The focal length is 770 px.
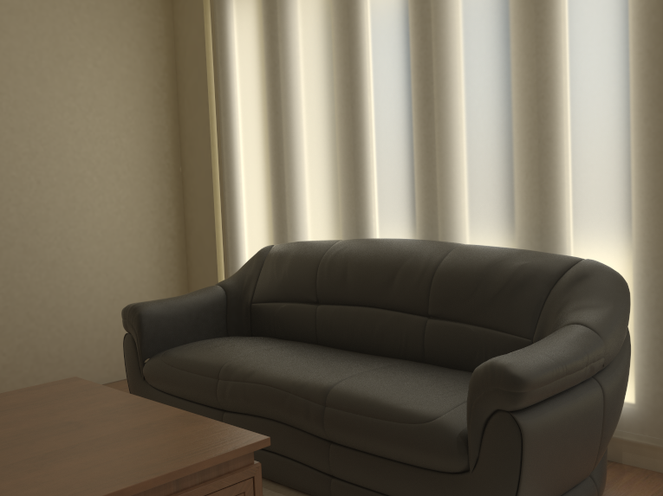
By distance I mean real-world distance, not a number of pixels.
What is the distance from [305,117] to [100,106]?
1.39 m

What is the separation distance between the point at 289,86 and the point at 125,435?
99.9 inches

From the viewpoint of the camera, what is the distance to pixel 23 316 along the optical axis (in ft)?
14.8

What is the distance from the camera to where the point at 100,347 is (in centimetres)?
485

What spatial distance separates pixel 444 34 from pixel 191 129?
2.12 meters

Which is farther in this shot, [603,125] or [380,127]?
[380,127]

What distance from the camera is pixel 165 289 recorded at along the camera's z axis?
16.9ft

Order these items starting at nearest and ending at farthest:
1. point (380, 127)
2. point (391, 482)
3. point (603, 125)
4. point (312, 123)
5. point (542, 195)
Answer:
point (391, 482) → point (603, 125) → point (542, 195) → point (380, 127) → point (312, 123)

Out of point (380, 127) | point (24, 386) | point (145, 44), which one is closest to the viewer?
point (380, 127)

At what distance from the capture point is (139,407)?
102 inches

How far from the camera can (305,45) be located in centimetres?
422

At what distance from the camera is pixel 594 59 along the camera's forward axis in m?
3.05

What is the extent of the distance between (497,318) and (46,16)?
3.23m

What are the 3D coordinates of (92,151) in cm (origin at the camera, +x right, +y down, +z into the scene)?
(-147, -59, 476)

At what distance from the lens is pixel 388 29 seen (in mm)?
3792

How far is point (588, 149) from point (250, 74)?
7.29 feet

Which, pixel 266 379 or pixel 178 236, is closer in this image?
pixel 266 379

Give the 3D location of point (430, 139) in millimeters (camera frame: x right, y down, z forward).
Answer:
(475, -521, 3673)

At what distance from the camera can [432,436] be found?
2.48 metres

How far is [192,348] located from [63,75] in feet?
6.64

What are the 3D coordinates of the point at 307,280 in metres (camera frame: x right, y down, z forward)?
(-0.12, 0.16, 3.76)

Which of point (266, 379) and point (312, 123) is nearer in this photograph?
point (266, 379)

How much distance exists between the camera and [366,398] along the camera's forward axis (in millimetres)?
2725
